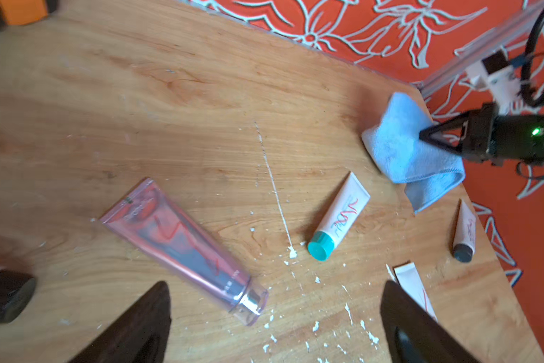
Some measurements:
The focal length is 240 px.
If you cut the photo vertically between the teal tube at column 341, row 217 and the pink tube at column 185, row 246, would the pink tube at column 185, row 246 be on the right-hand piece?
no

Starting at the camera, which would the arm touch after the shorter straight move, the pink tube at column 185, row 246 or the teal tube at column 341, row 217?
the pink tube

Seen from the reverse side of a transparent slide of this photo, which side of the teal tube at column 341, row 217 is the pink tube at column 185, row 246 on: left or right?
right

